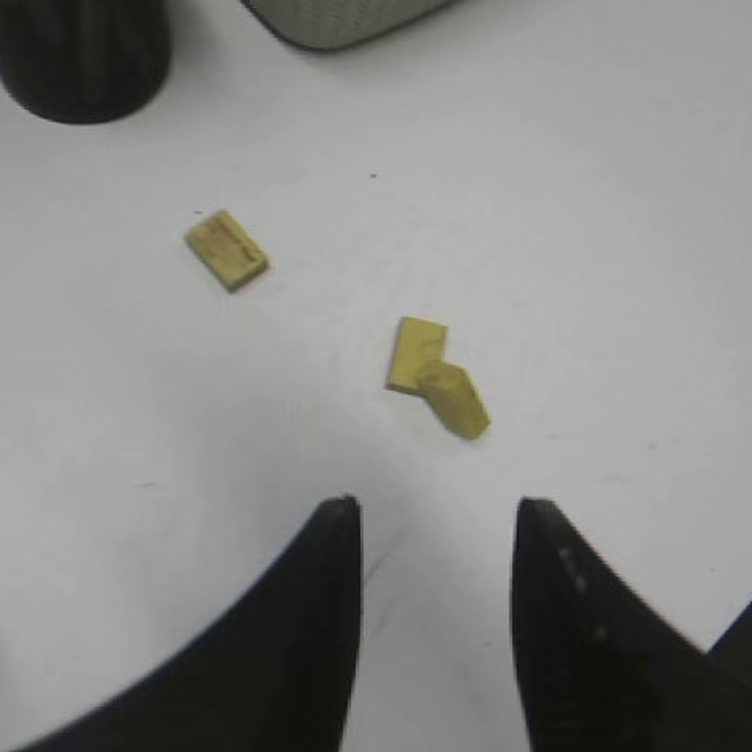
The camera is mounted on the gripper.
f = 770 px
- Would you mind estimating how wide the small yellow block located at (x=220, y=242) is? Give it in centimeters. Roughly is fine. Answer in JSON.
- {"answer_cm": 2}
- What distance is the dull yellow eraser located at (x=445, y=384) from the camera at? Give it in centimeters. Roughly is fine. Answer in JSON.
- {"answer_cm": 31}
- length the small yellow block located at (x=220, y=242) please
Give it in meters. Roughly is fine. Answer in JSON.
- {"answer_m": 0.03}
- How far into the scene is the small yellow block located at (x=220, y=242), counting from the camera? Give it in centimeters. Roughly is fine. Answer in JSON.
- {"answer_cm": 33}
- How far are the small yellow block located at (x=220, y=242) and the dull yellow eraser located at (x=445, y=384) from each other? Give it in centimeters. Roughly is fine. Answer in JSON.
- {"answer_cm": 12}
